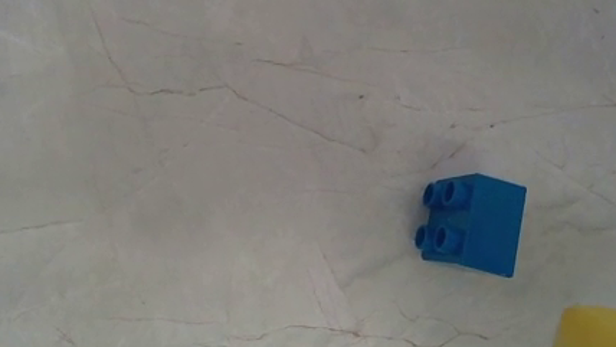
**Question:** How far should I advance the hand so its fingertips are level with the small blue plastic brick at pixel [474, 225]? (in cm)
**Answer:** About 8.6 centimeters

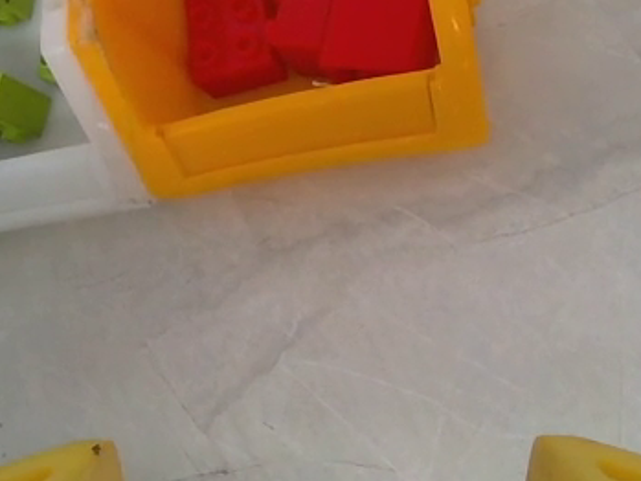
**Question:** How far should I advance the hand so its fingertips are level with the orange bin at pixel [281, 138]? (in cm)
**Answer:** About 15.5 centimeters

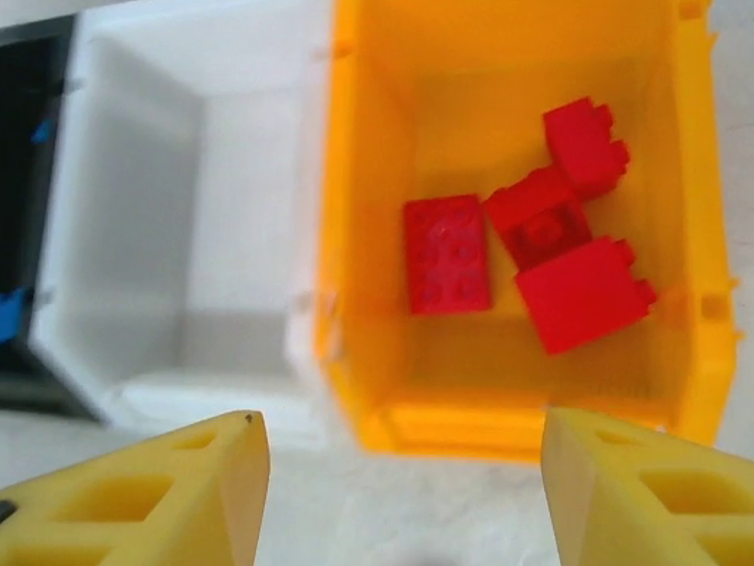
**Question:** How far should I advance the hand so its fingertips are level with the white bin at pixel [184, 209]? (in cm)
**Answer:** About 19.5 centimeters

